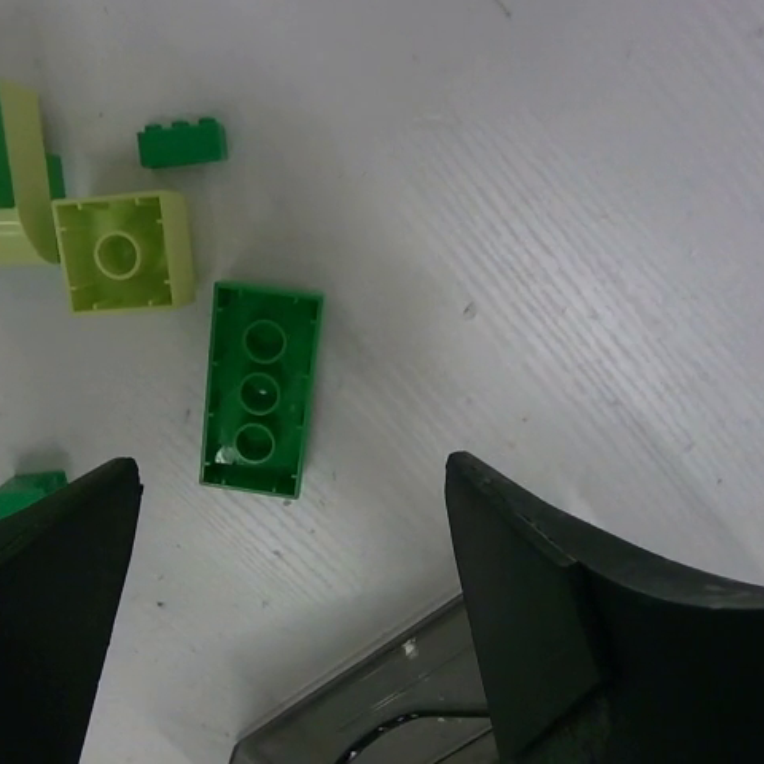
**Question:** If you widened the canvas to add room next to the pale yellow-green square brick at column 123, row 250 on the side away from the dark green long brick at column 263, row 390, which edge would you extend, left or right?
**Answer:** left

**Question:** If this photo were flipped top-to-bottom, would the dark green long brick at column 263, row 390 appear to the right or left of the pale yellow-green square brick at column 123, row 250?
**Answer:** right

